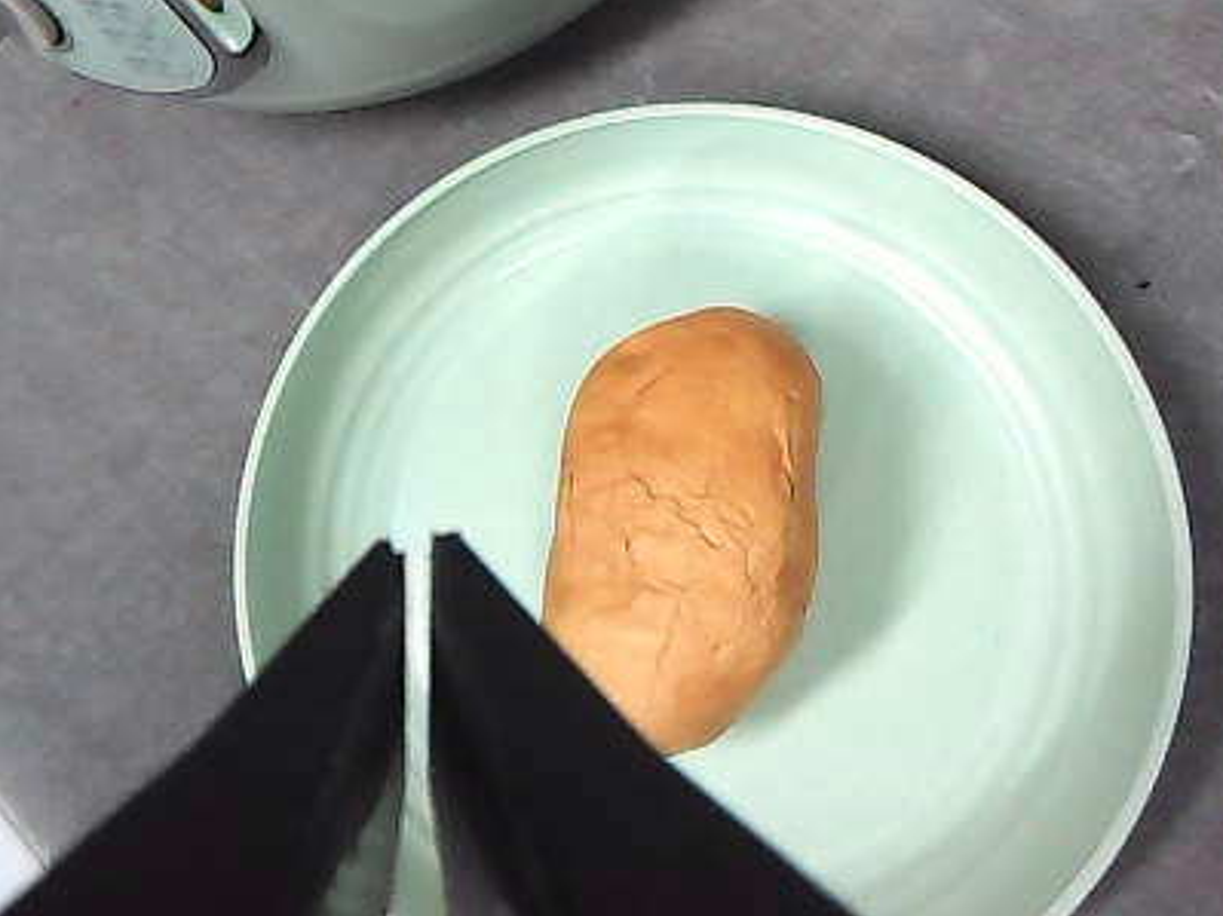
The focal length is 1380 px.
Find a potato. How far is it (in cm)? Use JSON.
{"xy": [681, 556], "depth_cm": 26.3}
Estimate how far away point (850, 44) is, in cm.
34.7
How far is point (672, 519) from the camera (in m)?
0.265
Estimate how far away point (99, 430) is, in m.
0.375
